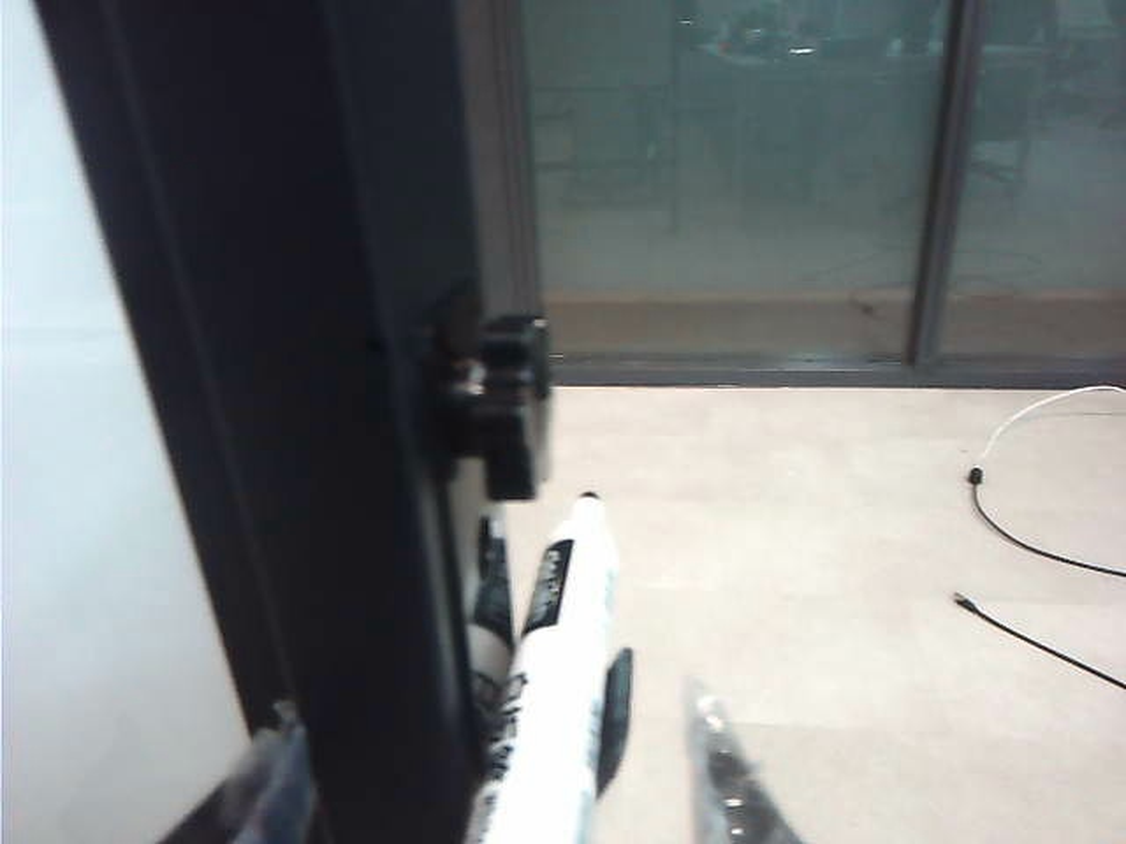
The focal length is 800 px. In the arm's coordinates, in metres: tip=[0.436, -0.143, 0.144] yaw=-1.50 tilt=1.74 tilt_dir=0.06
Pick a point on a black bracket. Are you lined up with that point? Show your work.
Black bracket: at (504, 396)
Going straight down, the gripper lands at: (502, 779)
Gap right in the image ~ 0.002 m
Gap up in the image ~ 0.007 m
Image right, in the arm's axes = (cos(yaw), sin(yaw)) = (cos(-1.50), sin(-1.50)) = (0.071, -0.997)
Image up, in the arm's axes = (-sin(yaw), cos(yaw)) = (0.997, 0.071)
Move = gap right * image right + gap up * image up = 0.002 * (0.071, -0.997) + 0.007 * (0.997, 0.071) = (0.007, -0.001) m
Goal = tip + move = (0.436, -0.143) + (0.007, -0.001) = (0.443, -0.144) m
Length of the move = sqrt(0.007**2 + (-0.001)**2) = 0.007 m
Lined up (within 0.02 m)? 0.007 < 0.02, so yes
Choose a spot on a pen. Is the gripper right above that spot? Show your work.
Pen: at (549, 702)
Going straight down, the gripper lands at: (502, 779)
Gap right in the image ~ 0.005 m
Gap up in the image ~ 0.013 m
Image right, in the arm's axes = (cos(yaw), sin(yaw)) = (cos(-1.50), sin(-1.50)) = (0.071, -0.997)
Image up, in the arm's axes = (-sin(yaw), cos(yaw)) = (0.997, 0.071)
Move = gap right * image right + gap up * image up = 0.005 * (0.071, -0.997) + 0.013 * (0.997, 0.071) = (0.013, -0.004) m
Goal = tip + move = (0.436, -0.143) + (0.013, -0.004) = (0.449, -0.147) m
Length of the move = sqrt(0.013**2 + (-0.004)**2) = 0.014 m
Lined up (within 0.02 m)? 0.014 < 0.02, so yes
